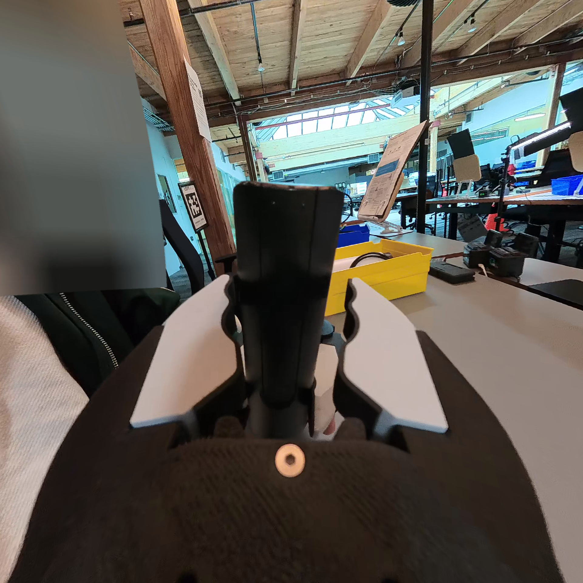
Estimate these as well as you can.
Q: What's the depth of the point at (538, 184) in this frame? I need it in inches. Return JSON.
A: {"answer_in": 105.3}
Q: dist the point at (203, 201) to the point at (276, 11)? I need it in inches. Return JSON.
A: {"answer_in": 139.5}
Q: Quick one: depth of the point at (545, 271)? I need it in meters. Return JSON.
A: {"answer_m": 0.580}
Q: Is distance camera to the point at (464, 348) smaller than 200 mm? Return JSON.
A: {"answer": false}
